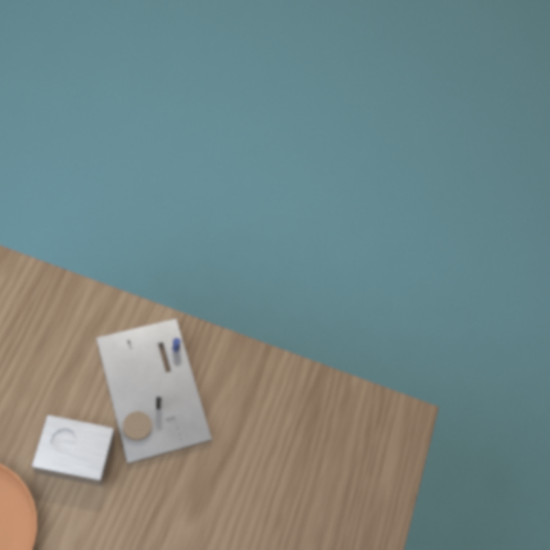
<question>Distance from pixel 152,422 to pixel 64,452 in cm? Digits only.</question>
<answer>13.0</answer>
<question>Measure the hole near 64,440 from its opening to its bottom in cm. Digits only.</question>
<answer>0.5</answer>
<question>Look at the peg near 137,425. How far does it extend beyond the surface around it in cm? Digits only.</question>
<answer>0.9</answer>
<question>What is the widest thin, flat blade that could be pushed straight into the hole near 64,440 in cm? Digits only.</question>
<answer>3.4</answer>
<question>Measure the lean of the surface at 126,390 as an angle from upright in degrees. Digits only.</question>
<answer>90</answer>
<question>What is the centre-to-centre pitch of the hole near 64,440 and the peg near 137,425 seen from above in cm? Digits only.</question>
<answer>10.2</answer>
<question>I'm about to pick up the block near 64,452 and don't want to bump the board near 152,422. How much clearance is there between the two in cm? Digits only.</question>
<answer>0.8</answer>
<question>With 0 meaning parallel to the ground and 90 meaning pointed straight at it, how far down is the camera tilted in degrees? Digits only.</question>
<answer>62</answer>
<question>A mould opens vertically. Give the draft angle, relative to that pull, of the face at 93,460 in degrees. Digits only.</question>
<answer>90</answer>
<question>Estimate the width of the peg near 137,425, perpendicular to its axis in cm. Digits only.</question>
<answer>4.1</answer>
